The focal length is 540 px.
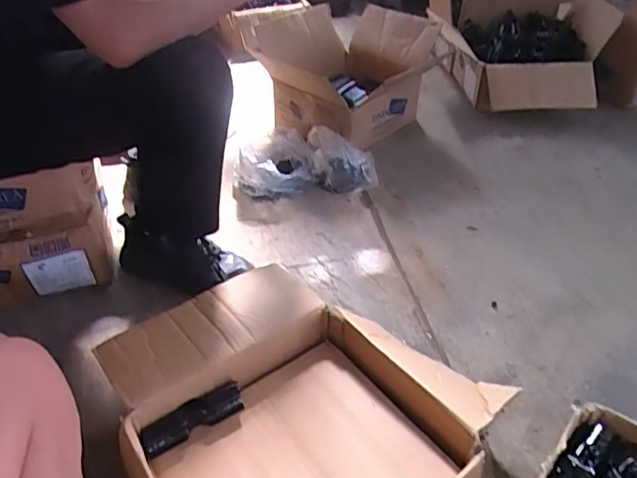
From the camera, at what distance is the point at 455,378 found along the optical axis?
74.7 cm

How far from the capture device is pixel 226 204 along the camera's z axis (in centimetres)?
110.7

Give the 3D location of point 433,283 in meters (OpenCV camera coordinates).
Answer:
(0.216, 0.084, 1.011)

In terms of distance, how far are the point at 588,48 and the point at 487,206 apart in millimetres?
694

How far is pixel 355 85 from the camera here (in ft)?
5.065

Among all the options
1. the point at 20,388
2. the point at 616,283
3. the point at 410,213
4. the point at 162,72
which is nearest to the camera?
the point at 20,388

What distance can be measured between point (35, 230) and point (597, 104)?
1474 mm

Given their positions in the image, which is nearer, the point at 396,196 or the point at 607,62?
the point at 396,196

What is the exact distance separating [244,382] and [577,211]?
83.2 cm

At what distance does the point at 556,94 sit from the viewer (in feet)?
5.007

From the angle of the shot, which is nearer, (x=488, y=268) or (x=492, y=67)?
(x=488, y=268)

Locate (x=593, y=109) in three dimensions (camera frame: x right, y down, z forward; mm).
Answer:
(790, -371, 1539)

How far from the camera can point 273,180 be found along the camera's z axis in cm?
118.7

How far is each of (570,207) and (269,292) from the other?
2.456 feet

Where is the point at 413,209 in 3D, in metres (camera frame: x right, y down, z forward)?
(0.210, -0.064, 1.187)

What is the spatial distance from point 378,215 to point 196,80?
1.940 ft

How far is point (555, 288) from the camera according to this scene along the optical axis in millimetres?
1001

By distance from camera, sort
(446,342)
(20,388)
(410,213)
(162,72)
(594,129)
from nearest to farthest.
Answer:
(20,388), (162,72), (446,342), (410,213), (594,129)

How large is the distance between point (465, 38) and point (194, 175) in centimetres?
110.7

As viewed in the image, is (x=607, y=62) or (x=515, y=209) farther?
(x=607, y=62)

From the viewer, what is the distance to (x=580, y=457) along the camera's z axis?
24.16 inches

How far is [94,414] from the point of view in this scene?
770 millimetres

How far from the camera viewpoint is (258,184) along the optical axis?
1192 mm
